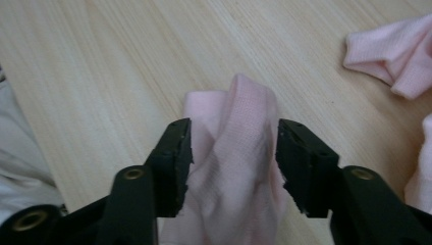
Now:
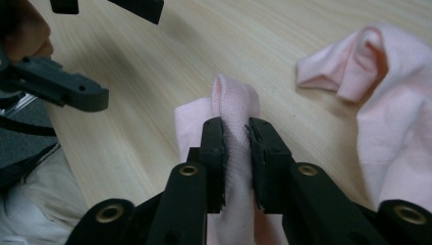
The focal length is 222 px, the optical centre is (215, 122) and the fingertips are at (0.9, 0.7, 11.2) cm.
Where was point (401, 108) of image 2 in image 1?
out of view
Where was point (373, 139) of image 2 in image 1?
out of view
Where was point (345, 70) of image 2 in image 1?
[410, 61]
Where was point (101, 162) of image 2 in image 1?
[73, 118]
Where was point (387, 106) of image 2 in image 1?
out of view
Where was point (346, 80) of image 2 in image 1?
[410, 72]
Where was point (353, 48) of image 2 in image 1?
[427, 34]
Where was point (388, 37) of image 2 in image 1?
out of view
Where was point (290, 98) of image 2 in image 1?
[331, 79]
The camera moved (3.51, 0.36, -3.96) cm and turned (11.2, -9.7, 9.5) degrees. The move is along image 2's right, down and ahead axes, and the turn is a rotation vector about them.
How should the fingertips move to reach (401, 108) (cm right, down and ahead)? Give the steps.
In image 1: out of view, so can't triangulate
Estimated depth ≈ 11.8 cm
Right of the camera = (x - centre x) · depth / focal length = (401 - 215) · 11.8 / 222 = 9.9 cm
Down from the camera = (y - centre y) · depth / focal length = (108 - 122) · 11.8 / 222 = -0.7 cm
From the fingertips = (right, down, depth) - fingertips = (9.9, -0.7, 11.8) - (0.9, 0.7, 11.2) = (9.0, -1.4, 0.6) cm
Between the fingers? no
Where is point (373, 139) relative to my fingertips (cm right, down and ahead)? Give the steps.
In image 1: out of view, so can't triangulate
Estimated depth ≈ 11.8 cm
Right of the camera = (x - centre x) · depth / focal length = (373 - 215) · 11.8 / 222 = 8.4 cm
Down from the camera = (y - centre y) · depth / focal length = (139 - 122) · 11.8 / 222 = 0.9 cm
From the fingertips = (right, down, depth) - fingertips = (8.4, 0.9, 11.8) - (0.9, 0.7, 11.2) = (7.5, 0.2, 0.6) cm
Between the fingers? no
